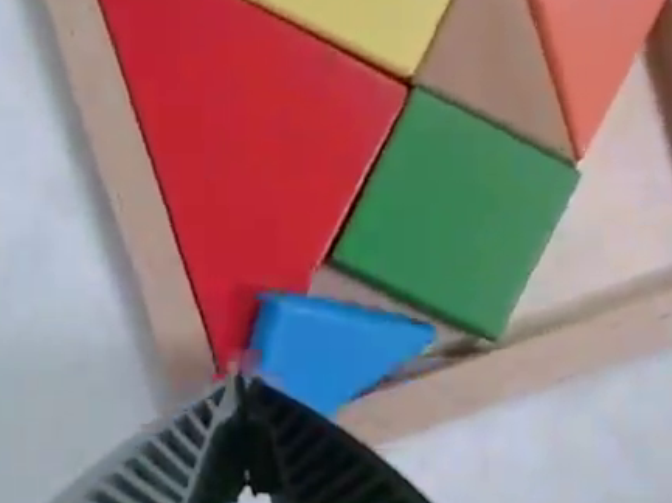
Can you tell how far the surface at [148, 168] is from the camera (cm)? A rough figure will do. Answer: 12 centimeters
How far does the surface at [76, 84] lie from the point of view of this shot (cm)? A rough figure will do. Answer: 12 centimeters
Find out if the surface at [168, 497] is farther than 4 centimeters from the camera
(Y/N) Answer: Y
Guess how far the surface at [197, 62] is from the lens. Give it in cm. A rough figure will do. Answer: 12 centimeters
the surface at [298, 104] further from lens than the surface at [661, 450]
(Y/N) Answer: N
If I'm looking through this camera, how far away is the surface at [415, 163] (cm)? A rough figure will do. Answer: 13 centimeters
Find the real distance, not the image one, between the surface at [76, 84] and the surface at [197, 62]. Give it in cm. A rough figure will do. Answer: 2 centimeters
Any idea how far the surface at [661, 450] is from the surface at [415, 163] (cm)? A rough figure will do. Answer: 8 centimeters
